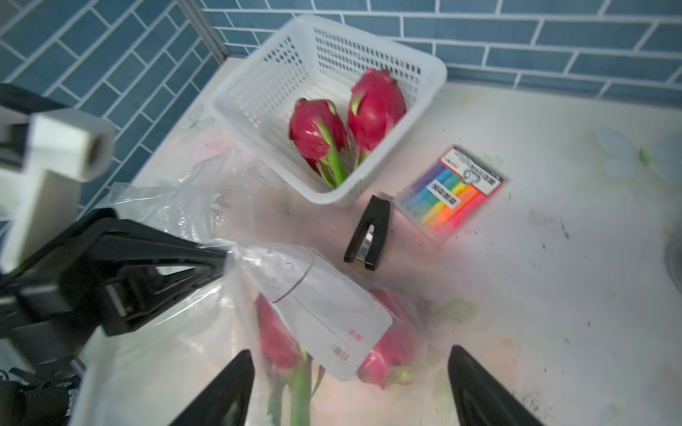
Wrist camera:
For this image, determine the depth of the spot at (501, 263). A rough figure will do. Tell me briefly.
321mm or so.
depth check: the zip-top bag at pixel (332, 313) beyond the spot at (104, 136)?
Yes
In this photo, does the spot at (422, 150) lie less than 260mm from the point the shot was taken from?
No
